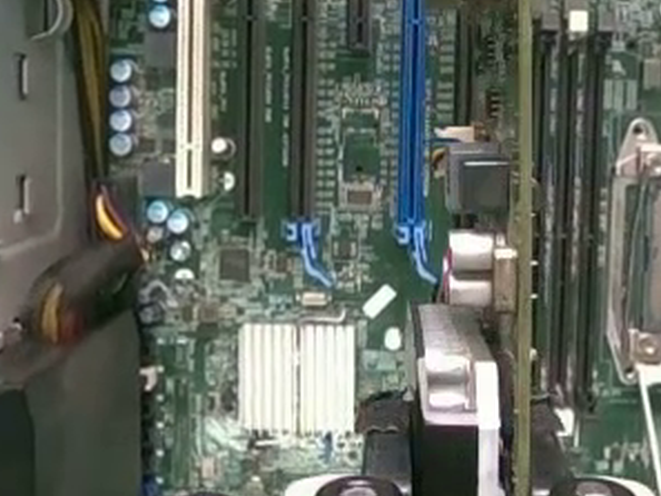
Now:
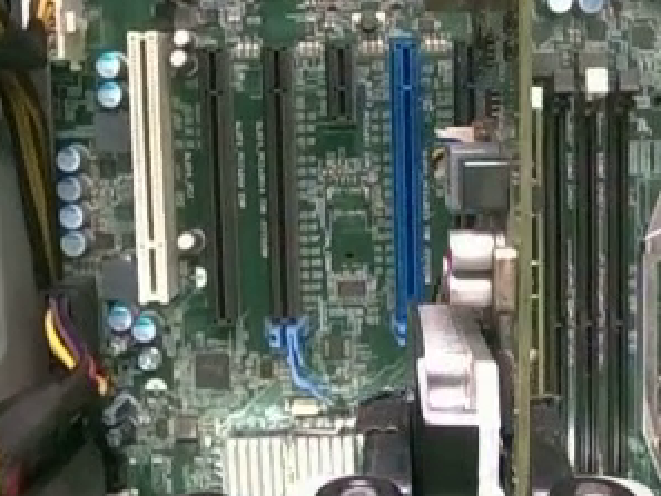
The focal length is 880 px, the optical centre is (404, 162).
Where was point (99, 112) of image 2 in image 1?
[149, 31]
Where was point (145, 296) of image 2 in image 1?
[181, 191]
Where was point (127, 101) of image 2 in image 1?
[175, 22]
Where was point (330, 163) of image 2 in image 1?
[346, 86]
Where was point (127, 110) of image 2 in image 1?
[175, 30]
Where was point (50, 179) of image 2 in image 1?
[104, 85]
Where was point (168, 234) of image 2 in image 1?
[204, 139]
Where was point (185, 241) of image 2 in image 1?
[218, 146]
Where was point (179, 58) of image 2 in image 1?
out of view
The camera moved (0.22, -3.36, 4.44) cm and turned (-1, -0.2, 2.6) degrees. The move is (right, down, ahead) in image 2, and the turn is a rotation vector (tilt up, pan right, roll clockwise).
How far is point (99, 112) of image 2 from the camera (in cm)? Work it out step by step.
In image 1: (149, 31)
Lens distortion: small
Corrected for the turn = (149, 31) rotated by (1, 0.2, -2.6) degrees = (146, 27)
Parallax in y = 27 - 112 = -85 px
Pixels from centre = 27 - 162 = -135 px
Depth = (focal length * move down - pixels from centre * move ahead) / parallax = (880 * (-3.36) - (-135) * 4.44) / (-85) = (-2956.8 - (-599.4)) / (-85) = -2357.4 / (-85) = 27.7 cm
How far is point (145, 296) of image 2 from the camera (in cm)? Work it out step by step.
In image 1: (181, 191)
Lens distortion: small
Corrected for the turn = (181, 191) rotated by (1, 0.2, -2.6) degrees = (186, 186)
Parallax in y = 186 - 296 = -110 px
Pixels from centre = 186 - 162 = 24 px
Depth = (focal length * move down - pixels from centre * move ahead) / parallax = (880 * (-3.36) - 24 * 4.44) / (-110) = (-2956.8 - 106.56) / (-110) = -3063.36 / (-110) = 27.8 cm
